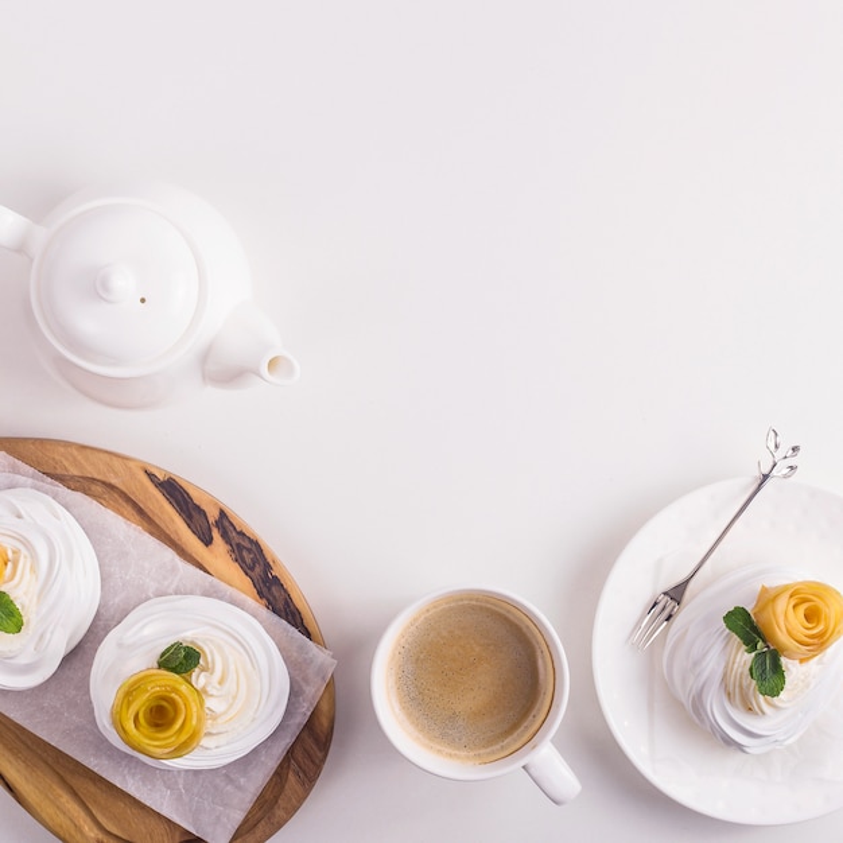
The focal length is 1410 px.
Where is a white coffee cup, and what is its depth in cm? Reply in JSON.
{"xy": [450, 660], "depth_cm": 66.1}
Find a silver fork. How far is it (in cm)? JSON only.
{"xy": [679, 589], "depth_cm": 66.5}
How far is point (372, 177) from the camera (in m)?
0.68
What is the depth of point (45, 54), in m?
0.67
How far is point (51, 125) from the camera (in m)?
0.67
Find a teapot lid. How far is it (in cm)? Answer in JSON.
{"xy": [117, 288], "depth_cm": 56.5}
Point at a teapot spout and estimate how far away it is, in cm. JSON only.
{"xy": [248, 352], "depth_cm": 59.3}
